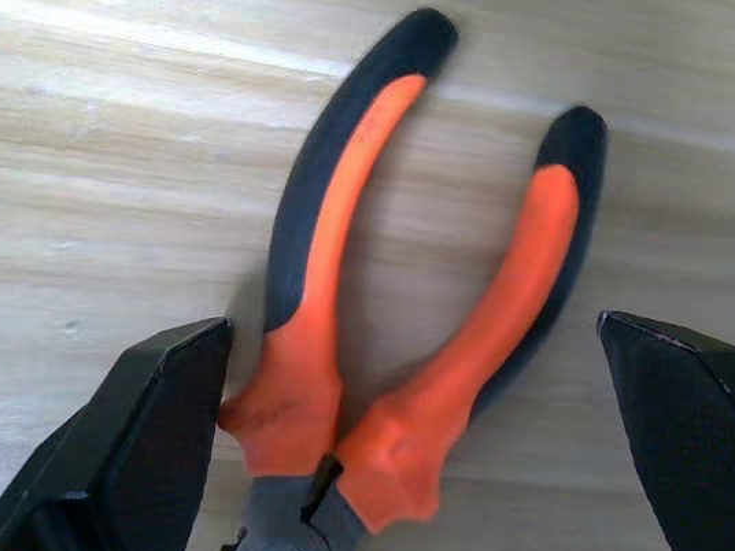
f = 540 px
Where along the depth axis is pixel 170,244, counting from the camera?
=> 10.6 centimetres.
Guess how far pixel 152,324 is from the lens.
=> 10.4 centimetres.
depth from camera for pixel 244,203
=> 10.9 centimetres.
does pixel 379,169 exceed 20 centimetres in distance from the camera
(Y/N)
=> N.
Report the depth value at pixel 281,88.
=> 11.2 centimetres.
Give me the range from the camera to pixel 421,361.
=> 11.1 centimetres.
